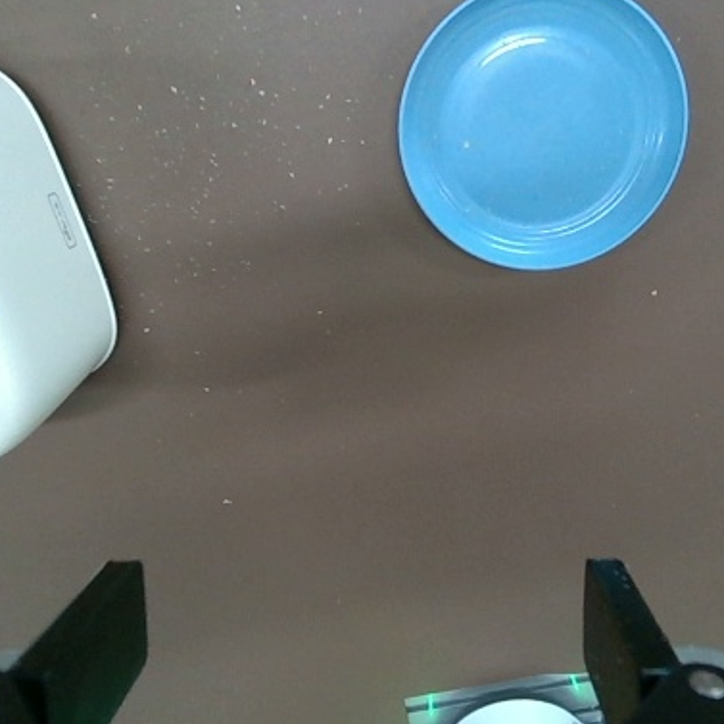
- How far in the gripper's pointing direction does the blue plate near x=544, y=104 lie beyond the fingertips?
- Around 36.8 centimetres
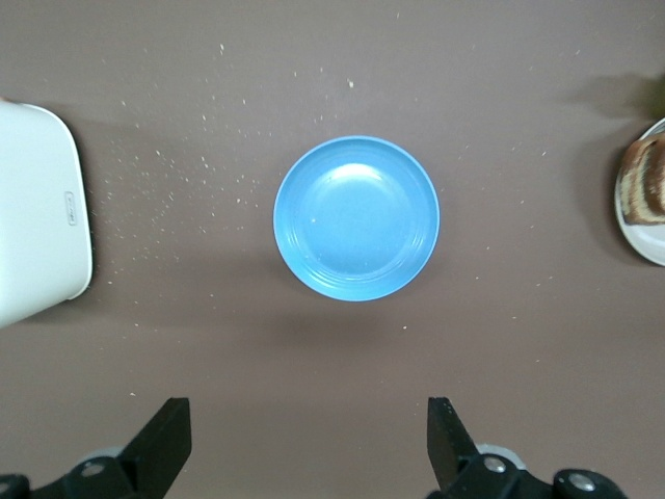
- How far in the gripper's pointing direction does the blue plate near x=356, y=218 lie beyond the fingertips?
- Around 34.1 centimetres
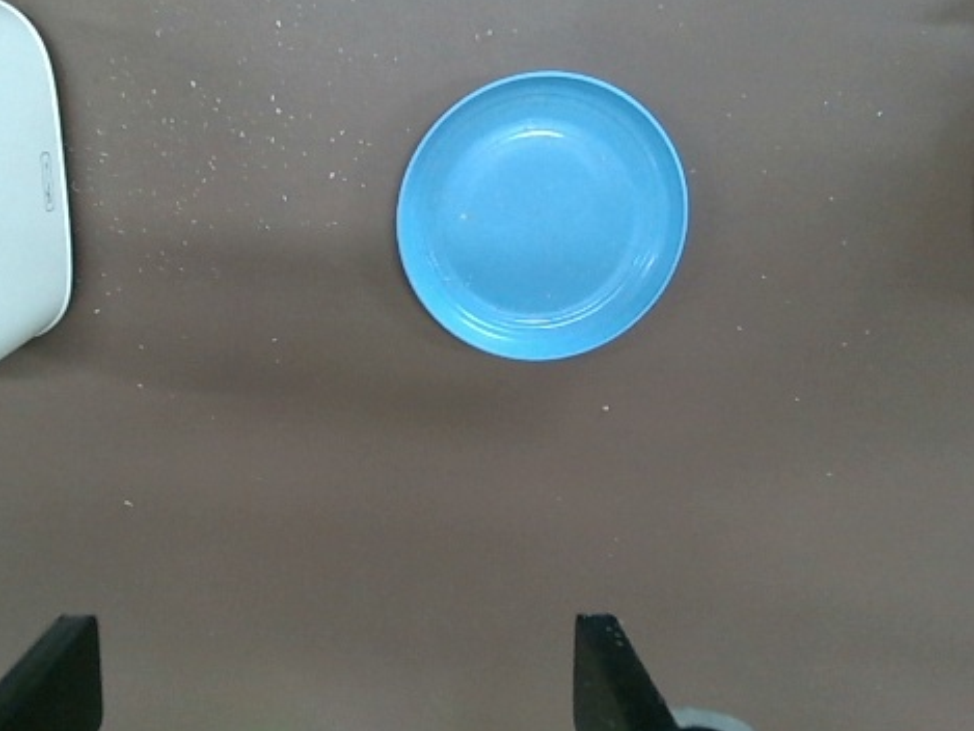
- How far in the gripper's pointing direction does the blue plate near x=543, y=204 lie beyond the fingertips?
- Around 40.8 centimetres
